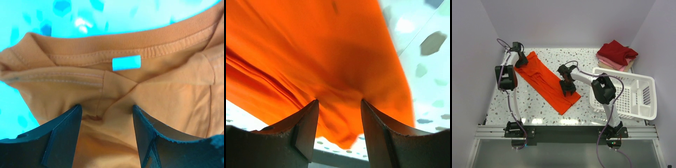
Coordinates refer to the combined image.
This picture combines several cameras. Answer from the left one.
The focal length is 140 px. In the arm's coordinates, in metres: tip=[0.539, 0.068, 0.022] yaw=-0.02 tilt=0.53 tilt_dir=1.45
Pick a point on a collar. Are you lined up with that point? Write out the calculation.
Collar: pixel (140, 37)
Going straight down, the gripper lands at: (106, 107)
Gap right in the image: about 0.033 m
Gap up in the image: about 0.073 m
Image right, in the arm's axes = (cos(yaw), sin(yaw)) = (cos(-0.02), sin(-0.02)) = (1.000, -0.020)
Image up, in the arm's axes = (-sin(yaw), cos(yaw)) = (0.020, 1.000)
Move = gap right * image right + gap up * image up = 0.033 * (1.000, -0.020) + 0.073 * (0.020, 1.000) = (0.034, 0.072) m
New position = tip + move = (0.539, 0.068) + (0.034, 0.072) = (0.573, 0.140) m
Length of the move = sqrt(0.034^2 + 0.072^2) = 0.080 m
Lined up (within 0.02 m)? 0.080 >= 0.02, so no
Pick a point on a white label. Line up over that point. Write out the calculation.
White label: pixel (127, 63)
Going straight down, the gripper lands at: (106, 107)
Gap right in the image: about 0.020 m
Gap up in the image: about 0.048 m
Image right, in the arm's axes = (cos(yaw), sin(yaw)) = (cos(-0.02), sin(-0.02)) = (1.000, -0.020)
Image up, in the arm's axes = (-sin(yaw), cos(yaw)) = (0.020, 1.000)
Move = gap right * image right + gap up * image up = 0.020 * (1.000, -0.020) + 0.048 * (0.020, 1.000) = (0.021, 0.048) m
New position = tip + move = (0.539, 0.068) + (0.021, 0.048) = (0.560, 0.116) m
Length of the move = sqrt(0.021^2 + 0.048^2) = 0.052 m
Already lined up (within 0.02 m)? 0.052 >= 0.02, so no
